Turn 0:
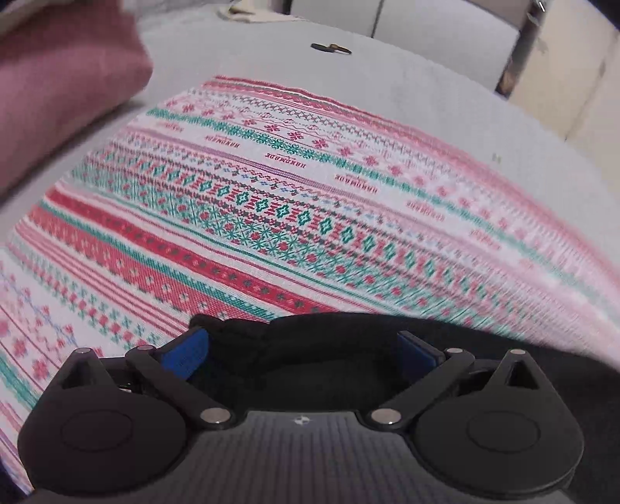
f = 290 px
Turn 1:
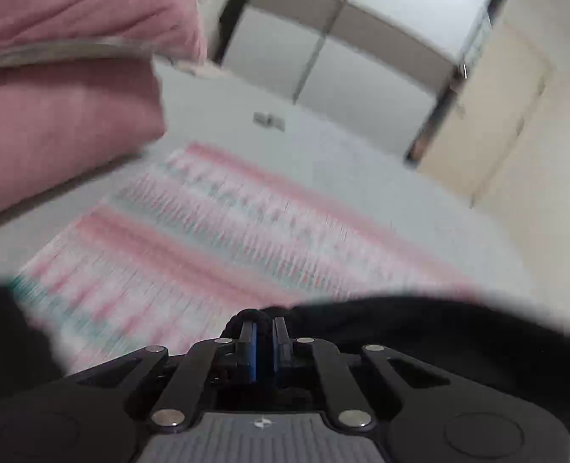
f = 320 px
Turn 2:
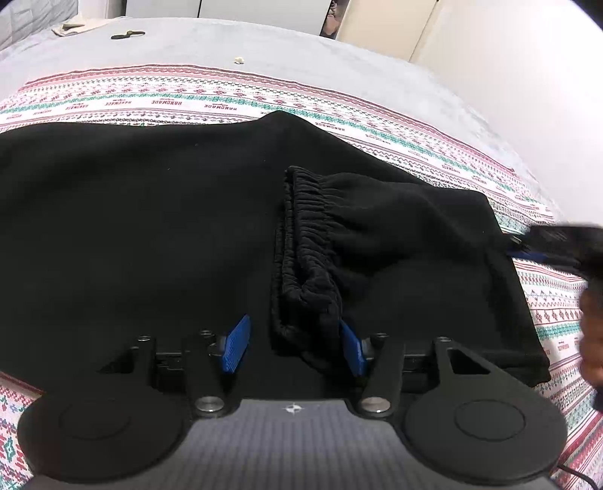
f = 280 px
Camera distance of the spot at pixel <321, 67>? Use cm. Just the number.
54.6
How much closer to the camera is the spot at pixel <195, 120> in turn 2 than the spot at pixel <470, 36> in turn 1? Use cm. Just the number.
119.4
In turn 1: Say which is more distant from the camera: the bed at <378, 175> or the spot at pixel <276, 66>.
spot at pixel <276, 66>
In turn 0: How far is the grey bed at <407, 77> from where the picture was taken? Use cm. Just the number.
55.3
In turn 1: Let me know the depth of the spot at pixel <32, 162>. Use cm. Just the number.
25.6
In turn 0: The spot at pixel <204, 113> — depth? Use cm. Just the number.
29.5
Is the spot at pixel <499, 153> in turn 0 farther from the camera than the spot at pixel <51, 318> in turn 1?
Yes.
